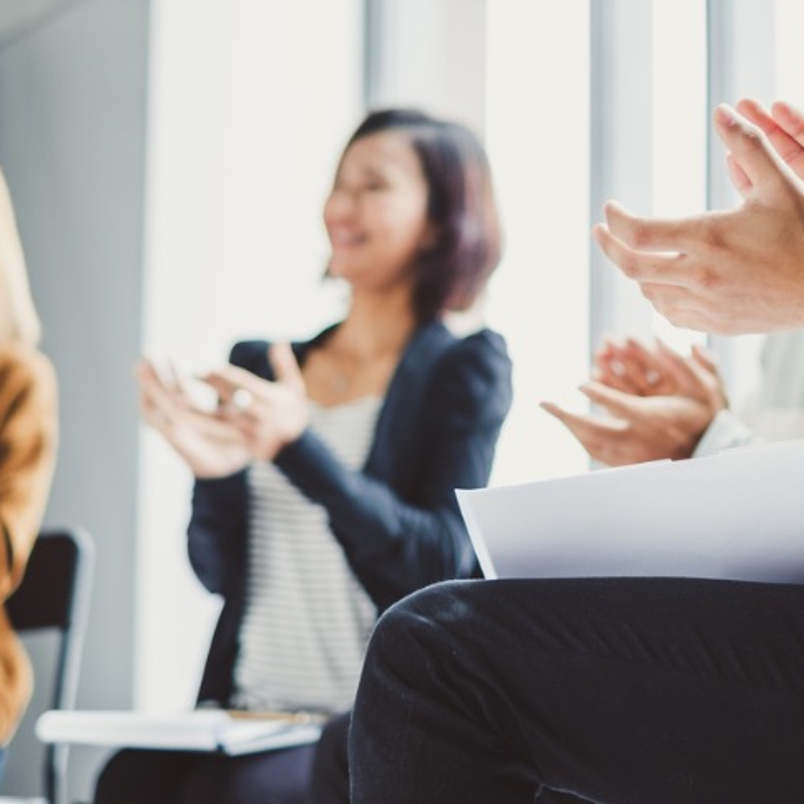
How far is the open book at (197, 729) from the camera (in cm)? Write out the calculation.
Edges: (38, 720), (318, 738)
Actual size ≈ 36.8 cm
Size in the image = √((318 − 38)² + (738 − 720)²) = 281 px
Focal length ≈ 1700 px
Distance from the camera = focal length × actual size ÷ size in the image = 1700 × 36.8 ÷ 281 = 222.6 cm
